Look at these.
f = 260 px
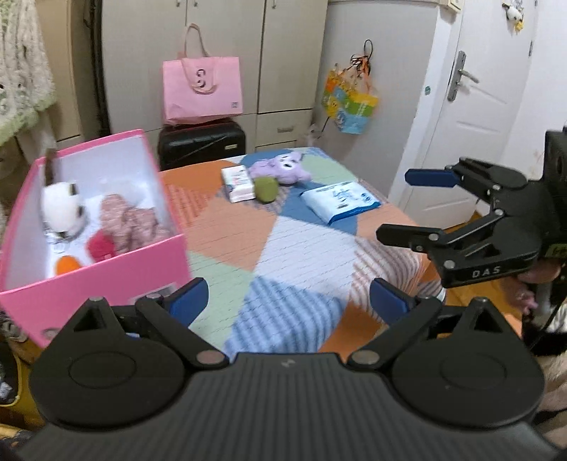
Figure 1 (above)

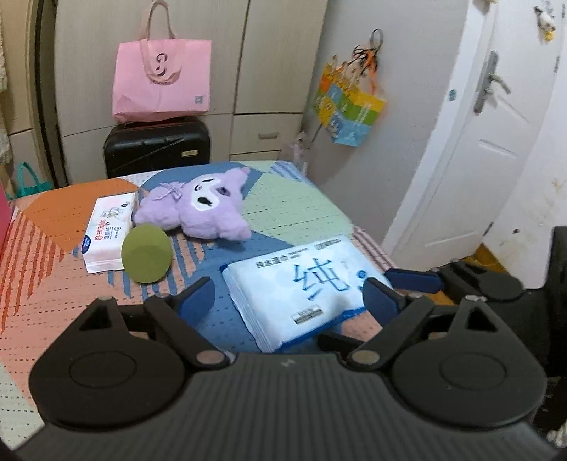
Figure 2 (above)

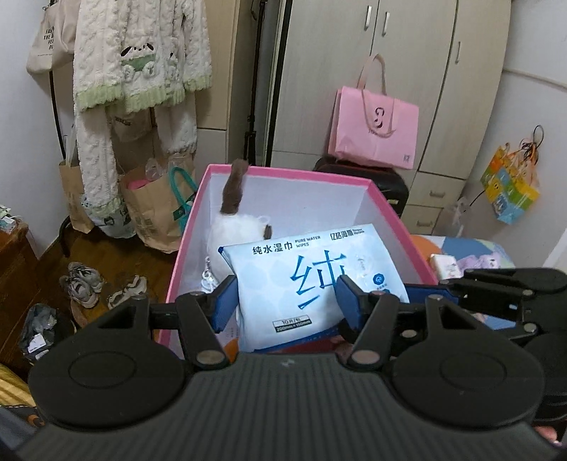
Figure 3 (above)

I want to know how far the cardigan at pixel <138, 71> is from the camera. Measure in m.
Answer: Approx. 0.552 m.
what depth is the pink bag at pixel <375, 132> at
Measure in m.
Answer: Approx. 0.868 m.
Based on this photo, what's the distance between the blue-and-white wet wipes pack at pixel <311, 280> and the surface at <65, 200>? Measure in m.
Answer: Approx. 1.306 m.
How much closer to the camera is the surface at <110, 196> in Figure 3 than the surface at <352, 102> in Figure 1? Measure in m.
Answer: 0.299 m.
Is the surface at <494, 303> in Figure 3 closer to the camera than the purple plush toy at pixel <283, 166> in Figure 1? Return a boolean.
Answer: True
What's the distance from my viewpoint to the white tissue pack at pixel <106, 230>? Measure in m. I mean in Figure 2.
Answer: Approx. 0.184 m.
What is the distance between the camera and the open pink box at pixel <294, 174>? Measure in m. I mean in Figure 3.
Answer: Approx. 0.310 m.
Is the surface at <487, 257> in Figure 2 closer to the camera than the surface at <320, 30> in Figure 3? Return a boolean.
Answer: False
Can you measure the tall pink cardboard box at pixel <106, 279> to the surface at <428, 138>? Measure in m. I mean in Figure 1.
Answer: Approx. 1.105 m.
